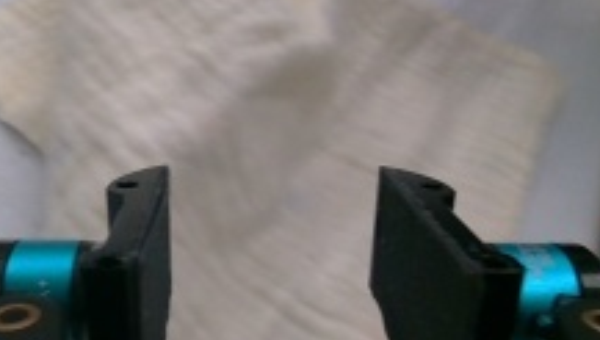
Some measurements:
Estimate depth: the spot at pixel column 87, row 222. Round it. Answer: 17cm
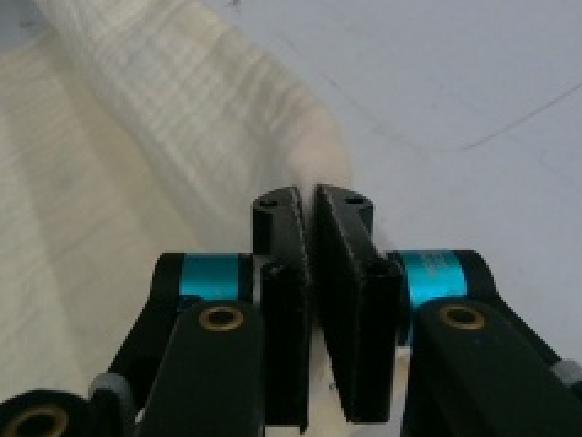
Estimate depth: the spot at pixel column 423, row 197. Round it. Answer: 22cm
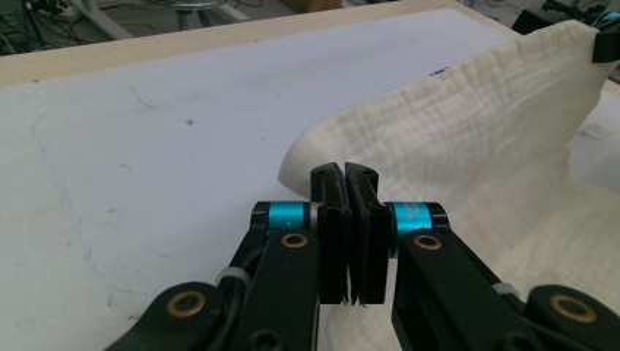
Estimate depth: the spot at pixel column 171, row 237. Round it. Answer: 18cm
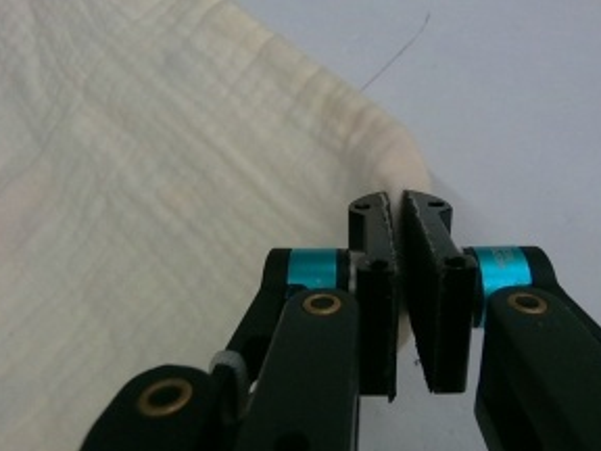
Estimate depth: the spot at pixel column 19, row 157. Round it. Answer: 20cm
